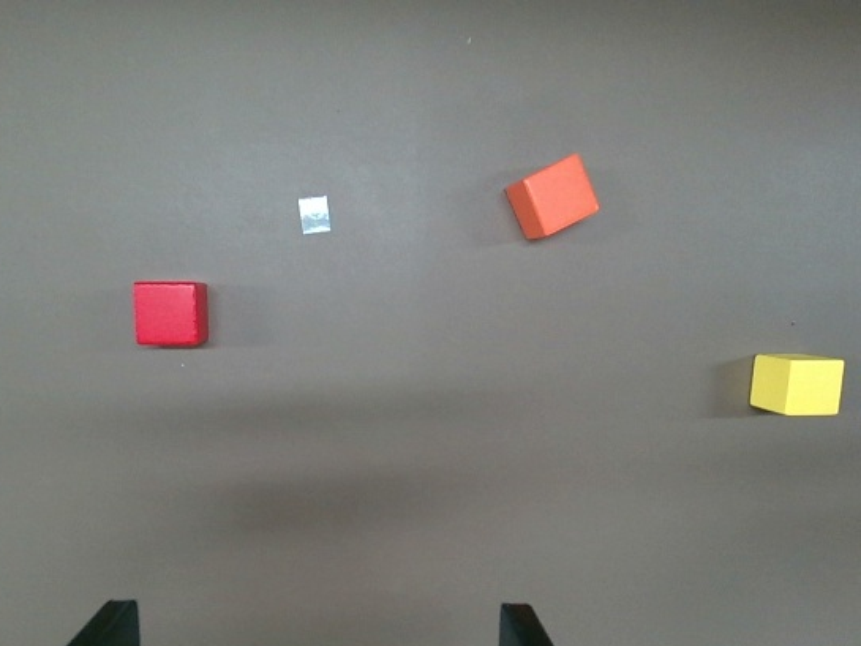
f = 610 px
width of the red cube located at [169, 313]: 2in
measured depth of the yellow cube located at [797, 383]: 21in
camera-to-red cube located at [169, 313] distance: 19in
